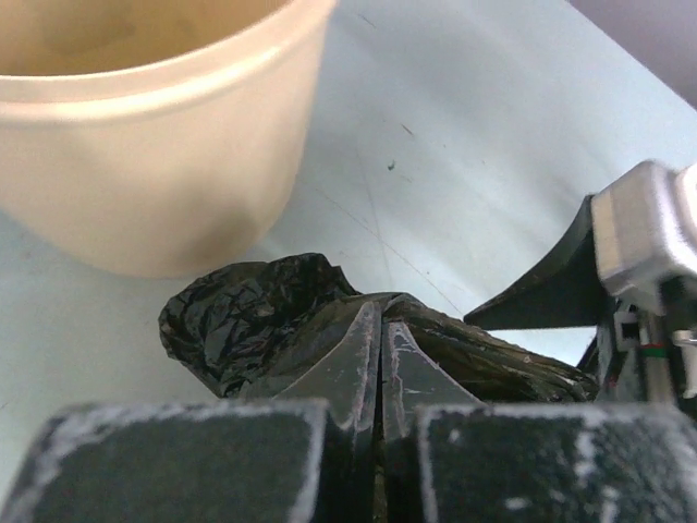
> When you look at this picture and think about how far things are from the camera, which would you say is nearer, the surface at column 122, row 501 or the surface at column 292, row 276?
Looks like the surface at column 122, row 501.
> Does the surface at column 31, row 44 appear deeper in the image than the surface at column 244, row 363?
yes
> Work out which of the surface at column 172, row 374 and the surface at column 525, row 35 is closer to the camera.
The closer one is the surface at column 172, row 374.
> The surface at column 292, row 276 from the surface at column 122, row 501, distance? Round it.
Looks like 25 centimetres.
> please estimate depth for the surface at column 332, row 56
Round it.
It's 48 centimetres away.
